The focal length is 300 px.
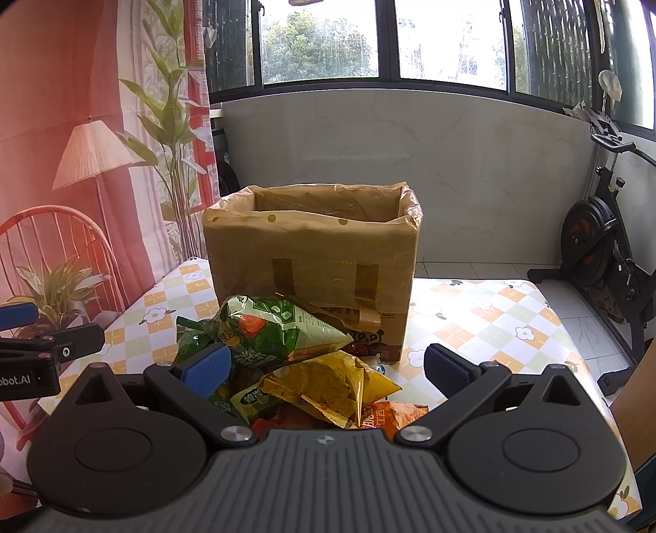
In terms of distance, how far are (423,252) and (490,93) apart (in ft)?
3.448

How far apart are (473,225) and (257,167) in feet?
4.191

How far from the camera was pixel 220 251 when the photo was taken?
414mm

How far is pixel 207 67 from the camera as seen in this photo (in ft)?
4.887

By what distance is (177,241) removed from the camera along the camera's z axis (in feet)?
2.684

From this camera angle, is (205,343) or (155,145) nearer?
(205,343)

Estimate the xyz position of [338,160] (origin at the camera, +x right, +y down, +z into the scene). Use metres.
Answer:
(0.070, -0.582, 1.539)

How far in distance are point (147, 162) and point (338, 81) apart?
121.8 centimetres

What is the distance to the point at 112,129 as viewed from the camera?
511 mm

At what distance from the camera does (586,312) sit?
1.189 meters

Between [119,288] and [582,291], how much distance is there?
204.3cm

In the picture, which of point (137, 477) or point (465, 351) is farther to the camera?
point (465, 351)

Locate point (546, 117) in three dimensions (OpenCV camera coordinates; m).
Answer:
(1.258, -0.871, 1.236)

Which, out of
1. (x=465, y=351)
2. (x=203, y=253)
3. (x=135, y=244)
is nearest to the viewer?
(x=465, y=351)

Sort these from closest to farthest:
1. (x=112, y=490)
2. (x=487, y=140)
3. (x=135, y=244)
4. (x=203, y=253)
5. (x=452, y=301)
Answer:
(x=112, y=490) < (x=452, y=301) < (x=135, y=244) < (x=203, y=253) < (x=487, y=140)

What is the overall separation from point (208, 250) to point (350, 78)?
1.480 meters

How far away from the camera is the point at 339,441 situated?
54mm

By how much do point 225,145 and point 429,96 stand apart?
1.106 meters

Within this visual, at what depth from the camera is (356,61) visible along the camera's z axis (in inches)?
55.04

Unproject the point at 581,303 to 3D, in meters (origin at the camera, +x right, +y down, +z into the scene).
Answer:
(1.438, 0.180, 1.264)

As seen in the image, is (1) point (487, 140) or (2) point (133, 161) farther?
(1) point (487, 140)

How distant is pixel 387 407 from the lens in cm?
33.1

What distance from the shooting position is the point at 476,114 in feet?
4.329
